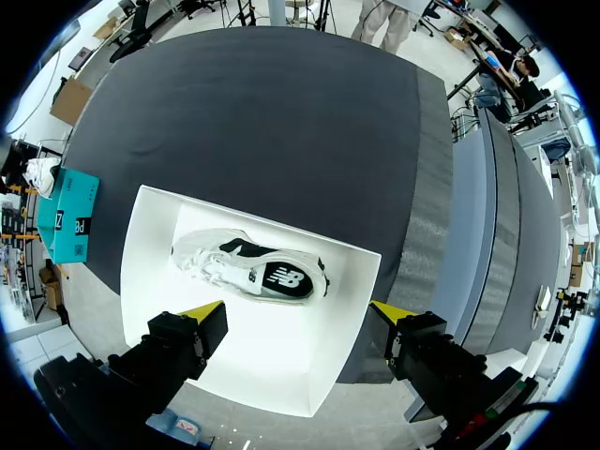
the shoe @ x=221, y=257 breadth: 8.4 cm
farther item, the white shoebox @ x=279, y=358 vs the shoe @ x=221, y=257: the white shoebox
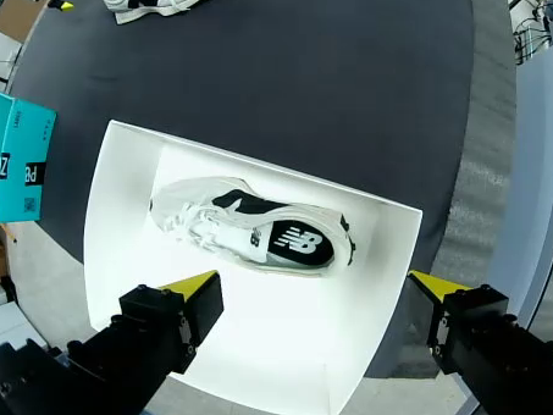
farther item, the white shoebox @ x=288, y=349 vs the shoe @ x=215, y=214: the white shoebox
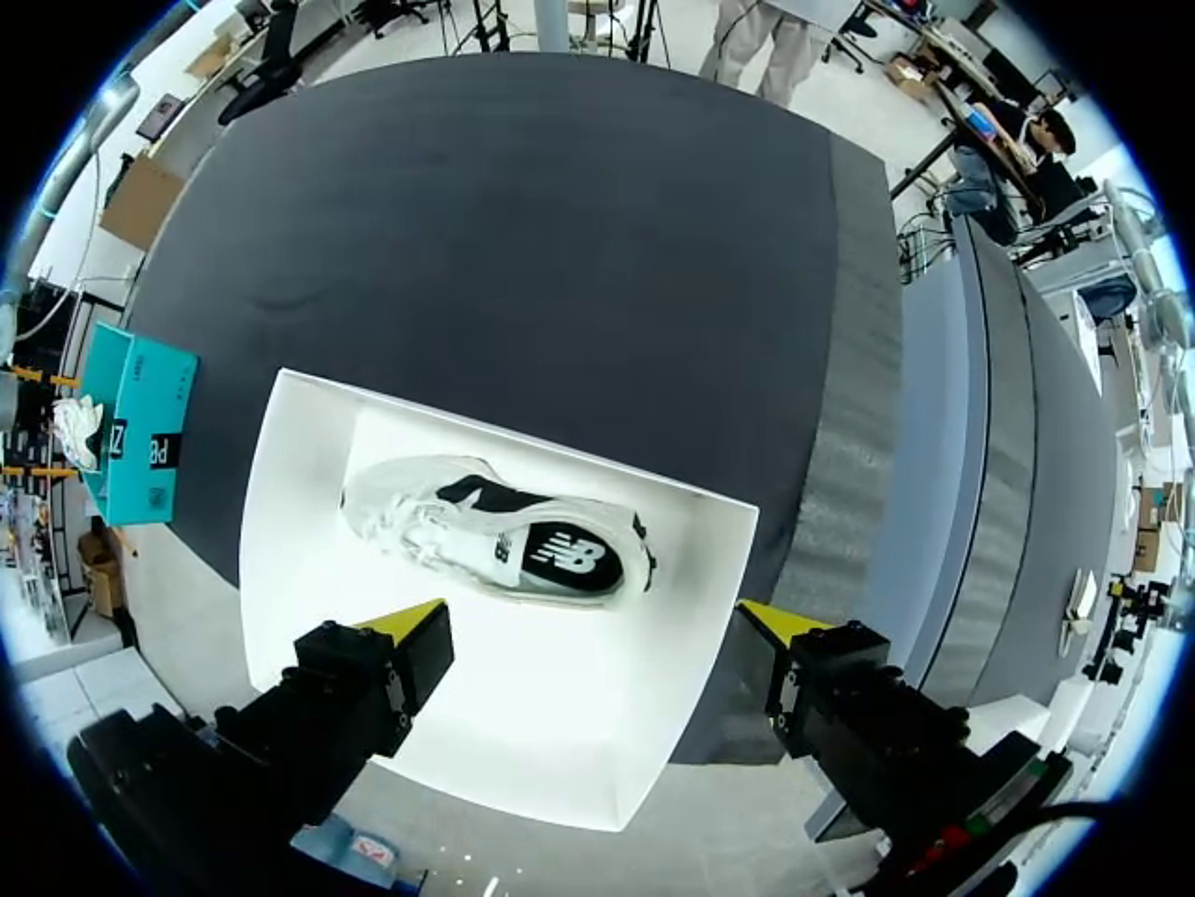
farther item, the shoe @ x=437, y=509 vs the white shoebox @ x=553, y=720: the white shoebox
